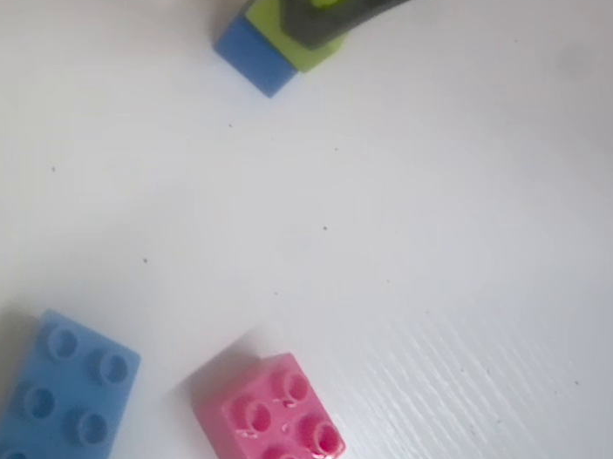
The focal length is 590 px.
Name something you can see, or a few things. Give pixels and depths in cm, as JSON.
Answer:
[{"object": "pink brick", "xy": [271, 430], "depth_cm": 18.5}]

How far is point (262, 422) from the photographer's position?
18.6 centimetres

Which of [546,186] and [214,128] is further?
[546,186]

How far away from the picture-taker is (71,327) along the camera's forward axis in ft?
0.517

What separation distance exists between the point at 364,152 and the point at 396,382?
0.086 m

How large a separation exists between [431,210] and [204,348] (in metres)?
0.120

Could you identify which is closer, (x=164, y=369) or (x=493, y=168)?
(x=164, y=369)

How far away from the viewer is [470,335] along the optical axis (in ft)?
0.879

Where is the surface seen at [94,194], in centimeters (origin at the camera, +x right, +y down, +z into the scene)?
(-7.1, -1.1, 19.1)

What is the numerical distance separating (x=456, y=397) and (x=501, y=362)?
28 mm

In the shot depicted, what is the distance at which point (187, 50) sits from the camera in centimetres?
22.9

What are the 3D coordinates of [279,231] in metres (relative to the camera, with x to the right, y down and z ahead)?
(-0.012, 0.000, 0.231)

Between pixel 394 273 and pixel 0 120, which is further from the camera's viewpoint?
pixel 394 273

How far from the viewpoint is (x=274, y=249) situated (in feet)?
0.745

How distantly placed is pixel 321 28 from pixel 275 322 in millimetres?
96

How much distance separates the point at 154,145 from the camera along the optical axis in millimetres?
210

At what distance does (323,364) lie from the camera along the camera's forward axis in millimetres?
226

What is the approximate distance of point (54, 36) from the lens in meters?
0.198
